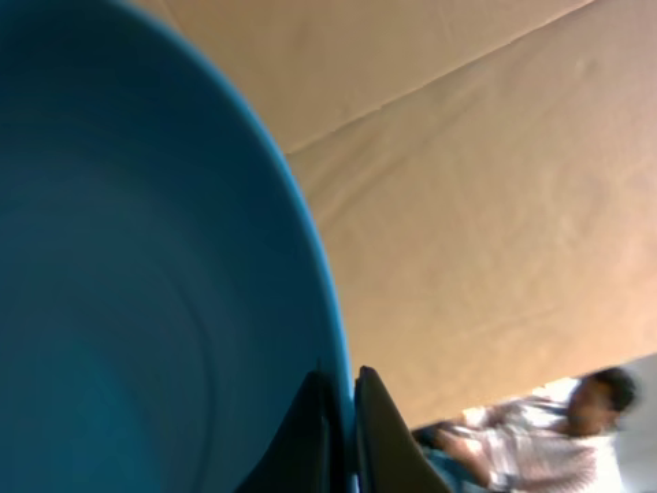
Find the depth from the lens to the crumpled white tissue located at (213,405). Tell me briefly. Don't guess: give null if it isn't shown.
null
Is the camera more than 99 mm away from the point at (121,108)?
Yes
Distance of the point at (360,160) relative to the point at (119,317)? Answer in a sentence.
The segment joining the point at (119,317) and the point at (360,160) has a length of 312 mm.
